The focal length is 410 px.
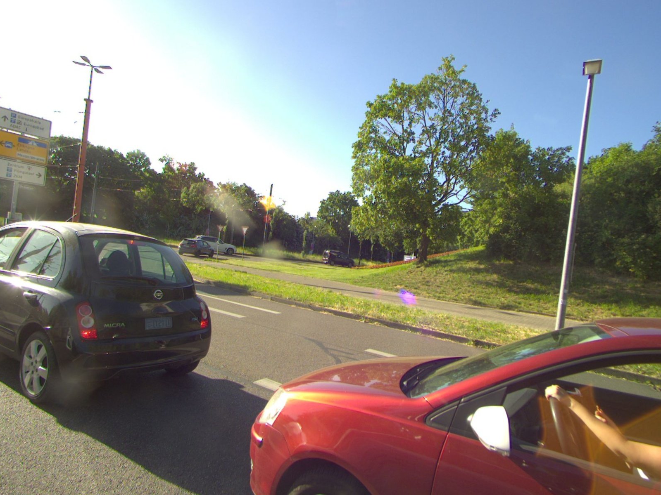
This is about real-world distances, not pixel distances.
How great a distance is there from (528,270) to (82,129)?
3019 centimetres

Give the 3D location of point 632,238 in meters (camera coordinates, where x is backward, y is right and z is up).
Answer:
(-17.68, 12.81, 0.36)

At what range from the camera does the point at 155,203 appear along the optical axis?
71807mm

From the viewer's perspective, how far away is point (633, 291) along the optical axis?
646 inches

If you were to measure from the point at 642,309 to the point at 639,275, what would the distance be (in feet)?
8.72

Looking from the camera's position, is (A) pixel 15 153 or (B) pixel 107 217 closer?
(A) pixel 15 153

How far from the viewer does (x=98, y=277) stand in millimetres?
3421

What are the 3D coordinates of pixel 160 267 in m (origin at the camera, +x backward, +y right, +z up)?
(-4.12, -1.74, -0.20)

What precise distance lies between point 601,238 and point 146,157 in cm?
7271

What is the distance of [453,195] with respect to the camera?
995 inches

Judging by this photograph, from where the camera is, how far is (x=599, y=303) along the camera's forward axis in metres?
15.6

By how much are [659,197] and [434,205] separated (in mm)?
10060

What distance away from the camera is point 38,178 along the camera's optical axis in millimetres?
20461

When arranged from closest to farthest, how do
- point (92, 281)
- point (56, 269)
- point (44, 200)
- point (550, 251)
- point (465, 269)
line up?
point (92, 281), point (56, 269), point (550, 251), point (465, 269), point (44, 200)

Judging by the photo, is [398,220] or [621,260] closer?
[621,260]

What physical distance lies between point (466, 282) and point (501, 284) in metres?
1.61

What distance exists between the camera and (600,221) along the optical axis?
19.1m

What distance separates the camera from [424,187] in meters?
24.4

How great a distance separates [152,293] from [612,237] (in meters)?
20.1

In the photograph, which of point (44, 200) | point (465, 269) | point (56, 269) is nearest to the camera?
point (56, 269)

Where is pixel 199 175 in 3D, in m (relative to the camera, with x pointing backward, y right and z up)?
(-77.97, -25.13, 13.39)

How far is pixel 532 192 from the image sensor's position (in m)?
20.5

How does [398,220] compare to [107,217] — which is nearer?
[398,220]
